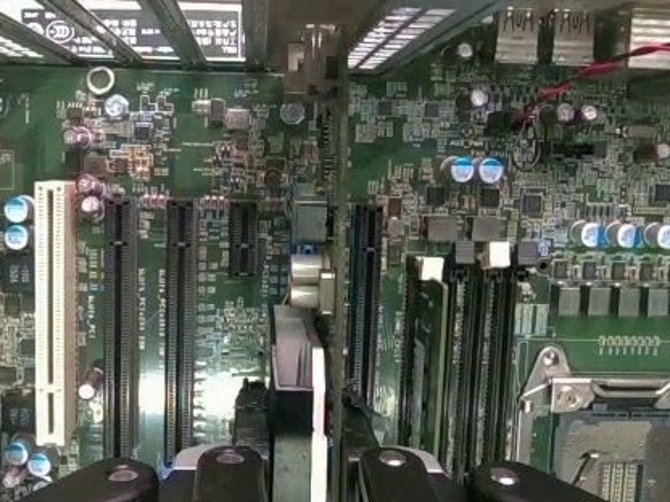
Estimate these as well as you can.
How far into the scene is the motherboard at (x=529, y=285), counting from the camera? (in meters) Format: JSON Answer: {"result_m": 0.23}
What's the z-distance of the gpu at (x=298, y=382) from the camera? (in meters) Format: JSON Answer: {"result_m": 0.13}
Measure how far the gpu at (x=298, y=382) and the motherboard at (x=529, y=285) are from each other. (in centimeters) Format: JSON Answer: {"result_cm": 12}
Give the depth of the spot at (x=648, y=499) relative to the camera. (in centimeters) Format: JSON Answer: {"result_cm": 24}
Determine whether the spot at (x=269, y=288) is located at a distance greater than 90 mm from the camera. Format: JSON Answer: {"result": true}
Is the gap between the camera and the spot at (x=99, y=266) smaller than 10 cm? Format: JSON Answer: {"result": false}
